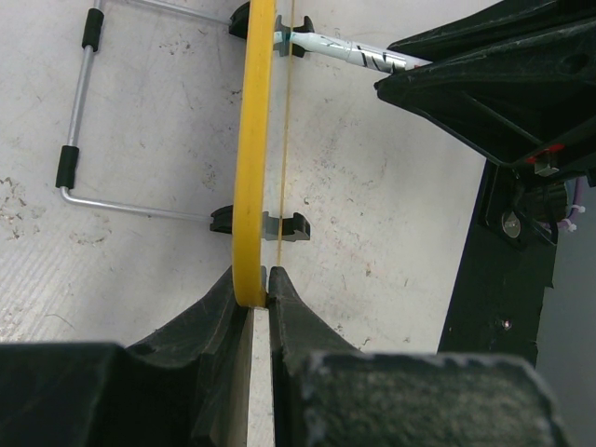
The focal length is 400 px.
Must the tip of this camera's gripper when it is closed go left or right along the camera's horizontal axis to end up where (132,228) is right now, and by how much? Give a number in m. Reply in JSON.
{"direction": "left", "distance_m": 0.095}

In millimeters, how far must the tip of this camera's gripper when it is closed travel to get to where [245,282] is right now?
65

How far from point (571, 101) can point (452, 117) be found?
4.9 centimetres

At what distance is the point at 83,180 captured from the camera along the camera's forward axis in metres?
0.250

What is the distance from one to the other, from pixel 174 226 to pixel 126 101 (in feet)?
0.305

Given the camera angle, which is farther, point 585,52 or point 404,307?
point 404,307

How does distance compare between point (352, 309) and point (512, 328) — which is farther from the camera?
point (512, 328)

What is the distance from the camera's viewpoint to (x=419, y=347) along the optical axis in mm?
361

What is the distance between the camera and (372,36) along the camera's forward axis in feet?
1.302

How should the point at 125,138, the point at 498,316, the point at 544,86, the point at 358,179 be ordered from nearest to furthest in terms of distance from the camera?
the point at 544,86
the point at 125,138
the point at 358,179
the point at 498,316

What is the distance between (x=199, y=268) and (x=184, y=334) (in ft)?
0.661

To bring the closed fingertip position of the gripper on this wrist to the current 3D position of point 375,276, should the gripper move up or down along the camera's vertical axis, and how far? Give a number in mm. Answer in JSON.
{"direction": "down", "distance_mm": 26}

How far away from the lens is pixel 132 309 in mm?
251

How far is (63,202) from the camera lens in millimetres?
242

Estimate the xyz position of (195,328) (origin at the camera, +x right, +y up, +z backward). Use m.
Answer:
(-0.022, -0.023, -0.085)

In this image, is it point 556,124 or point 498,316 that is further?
point 498,316

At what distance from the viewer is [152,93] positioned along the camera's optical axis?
28.1 centimetres

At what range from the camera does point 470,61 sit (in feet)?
0.592

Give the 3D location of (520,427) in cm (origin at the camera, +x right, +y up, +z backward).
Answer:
(1.7, -1.6, -3.2)

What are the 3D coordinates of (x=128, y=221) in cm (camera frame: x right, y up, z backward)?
(-11.2, 0.2, -25.9)

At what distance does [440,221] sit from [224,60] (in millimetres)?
248

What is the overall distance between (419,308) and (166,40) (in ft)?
1.002

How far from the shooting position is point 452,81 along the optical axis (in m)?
0.184

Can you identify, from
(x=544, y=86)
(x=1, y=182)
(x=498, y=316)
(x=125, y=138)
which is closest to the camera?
(x=544, y=86)

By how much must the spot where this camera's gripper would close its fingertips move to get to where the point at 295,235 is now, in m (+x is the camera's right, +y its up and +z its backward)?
(0.013, 0.010, -0.142)

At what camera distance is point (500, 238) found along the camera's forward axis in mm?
437

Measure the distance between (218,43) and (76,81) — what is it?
11.2 centimetres
